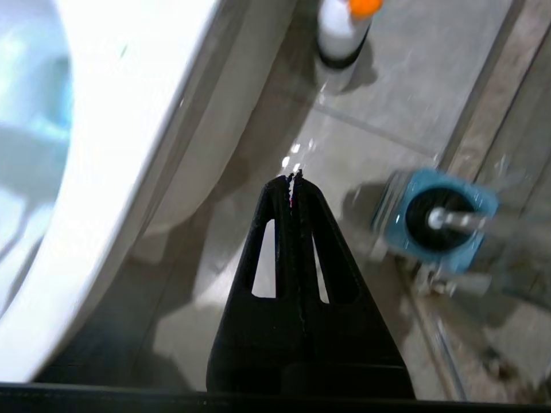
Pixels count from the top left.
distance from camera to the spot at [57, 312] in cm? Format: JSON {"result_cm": 23.4}
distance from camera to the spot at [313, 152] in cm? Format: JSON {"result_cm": 60.3}
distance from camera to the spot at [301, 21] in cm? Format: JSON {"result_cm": 58.9}
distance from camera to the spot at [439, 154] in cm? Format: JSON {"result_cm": 58.1}
